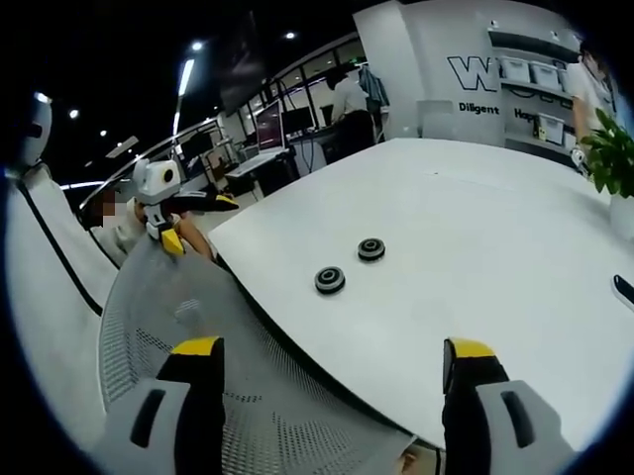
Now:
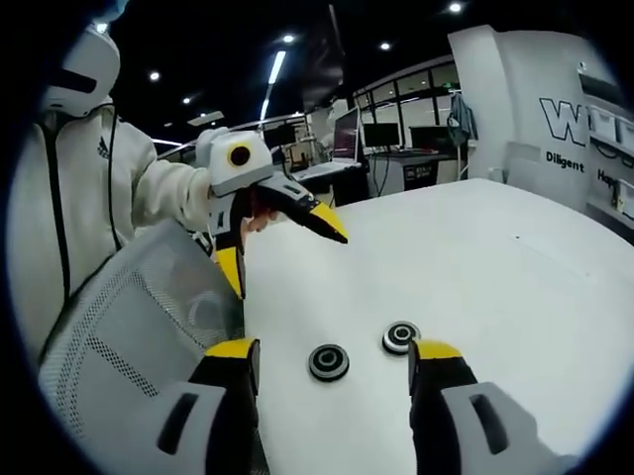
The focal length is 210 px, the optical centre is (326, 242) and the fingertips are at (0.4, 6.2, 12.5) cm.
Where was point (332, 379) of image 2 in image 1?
[336, 288]
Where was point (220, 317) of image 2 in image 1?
[224, 292]
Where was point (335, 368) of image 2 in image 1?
[334, 281]
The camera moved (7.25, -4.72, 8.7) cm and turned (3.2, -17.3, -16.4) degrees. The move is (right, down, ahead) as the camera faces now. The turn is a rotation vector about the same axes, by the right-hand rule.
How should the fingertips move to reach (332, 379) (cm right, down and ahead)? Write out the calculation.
Match in image 1: (336, 288)
Lens distortion: too large to triangulate
Depth ≈ 18.2 cm
Right of the camera ≈ 0.6 cm
Down from the camera ≈ 14.0 cm
From the fingertips = (right, down, depth) - fingertips = (0.6, 14.0, 18.2) - (0.4, 6.2, 12.5) = (0.2, 7.8, 5.7) cm
Is that point where the fingertips would close? no
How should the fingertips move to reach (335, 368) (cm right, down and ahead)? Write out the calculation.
Match in image 1: (334, 281)
Lens distortion: too large to triangulate
Depth ≈ 18.4 cm
Right of the camera ≈ 0.9 cm
Down from the camera ≈ 12.7 cm
From the fingertips = (right, down, depth) - fingertips = (0.9, 12.7, 18.4) - (0.4, 6.2, 12.5) = (0.5, 6.5, 5.9) cm
Is that point where the fingertips would close? no
